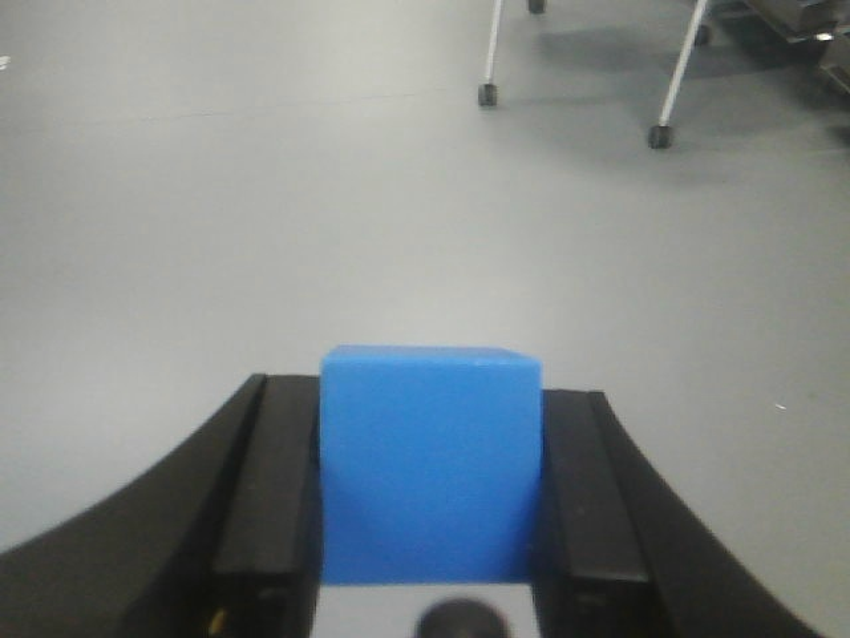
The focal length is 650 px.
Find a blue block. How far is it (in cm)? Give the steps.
Position in the image: (429, 435)
Opposite edges: (320, 464), (539, 464)
Apparent size = 539 − 320 = 219 px
Real size ≈ 3.8 cm
Distance = focal length × real size / apparent size = 650 × 3.8 / 219 = 11.3 cm
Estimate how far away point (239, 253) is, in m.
1.420
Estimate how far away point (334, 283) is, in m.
1.372
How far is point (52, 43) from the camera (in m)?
1.923
